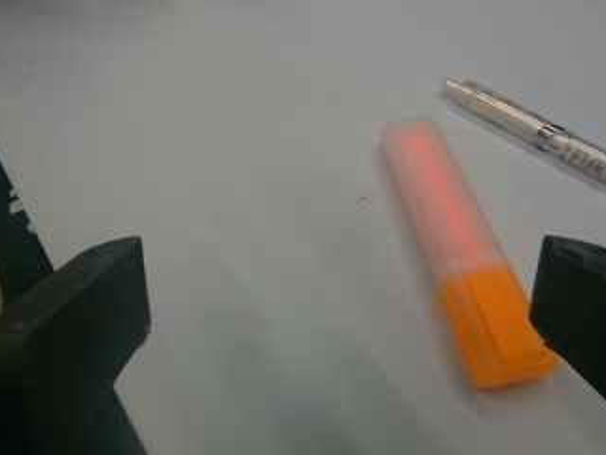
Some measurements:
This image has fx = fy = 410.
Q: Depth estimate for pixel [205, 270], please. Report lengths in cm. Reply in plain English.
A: Roughly 16.7cm.
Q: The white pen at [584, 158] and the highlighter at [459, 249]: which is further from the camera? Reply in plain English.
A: The white pen.
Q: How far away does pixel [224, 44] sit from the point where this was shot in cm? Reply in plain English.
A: 24.8cm.
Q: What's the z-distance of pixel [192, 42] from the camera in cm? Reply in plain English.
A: About 25.1cm from the camera.
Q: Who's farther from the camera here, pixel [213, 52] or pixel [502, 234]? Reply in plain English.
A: That would be pixel [213, 52].
